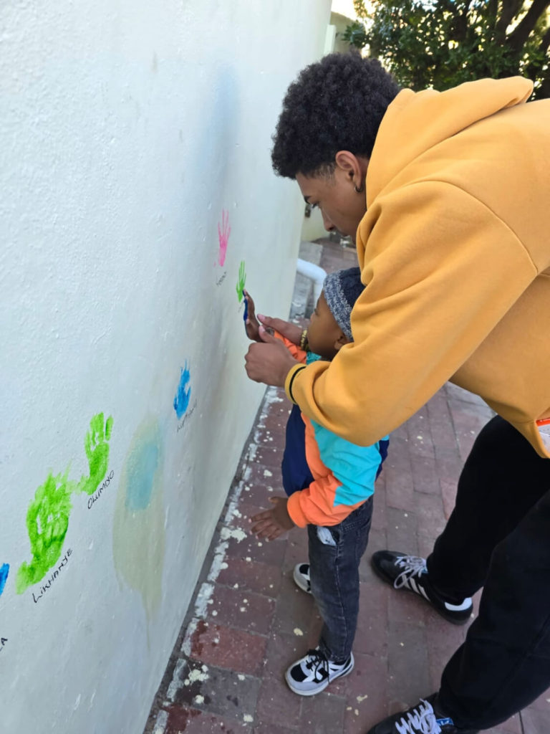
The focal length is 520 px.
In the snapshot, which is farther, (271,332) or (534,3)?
(534,3)

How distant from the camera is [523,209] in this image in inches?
31.2

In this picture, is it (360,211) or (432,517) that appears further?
(432,517)

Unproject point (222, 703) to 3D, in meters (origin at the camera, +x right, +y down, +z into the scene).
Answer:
(-0.17, 1.07, 1.67)

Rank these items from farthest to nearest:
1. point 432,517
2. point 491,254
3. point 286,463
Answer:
point 432,517 > point 286,463 > point 491,254

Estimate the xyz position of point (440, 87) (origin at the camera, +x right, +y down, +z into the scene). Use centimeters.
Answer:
(117, -198, 371)

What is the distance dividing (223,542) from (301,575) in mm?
362

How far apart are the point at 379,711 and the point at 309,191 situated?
64.7 inches

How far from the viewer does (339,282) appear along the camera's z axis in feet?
4.12

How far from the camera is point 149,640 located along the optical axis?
56.9 inches

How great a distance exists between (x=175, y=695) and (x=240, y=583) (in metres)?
0.46

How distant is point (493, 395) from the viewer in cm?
108

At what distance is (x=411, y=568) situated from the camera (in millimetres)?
2117

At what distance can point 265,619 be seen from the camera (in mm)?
1937

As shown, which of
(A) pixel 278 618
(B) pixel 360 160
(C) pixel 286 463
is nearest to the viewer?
(B) pixel 360 160

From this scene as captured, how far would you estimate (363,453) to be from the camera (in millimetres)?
1304

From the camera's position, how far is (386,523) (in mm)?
2453

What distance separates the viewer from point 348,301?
1230 mm

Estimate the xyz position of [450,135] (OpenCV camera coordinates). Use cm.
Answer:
(30, -39, 88)

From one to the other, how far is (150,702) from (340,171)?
1.60 meters

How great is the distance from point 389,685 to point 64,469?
1.57 m

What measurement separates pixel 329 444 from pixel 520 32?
12.3ft

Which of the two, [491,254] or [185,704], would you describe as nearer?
[491,254]
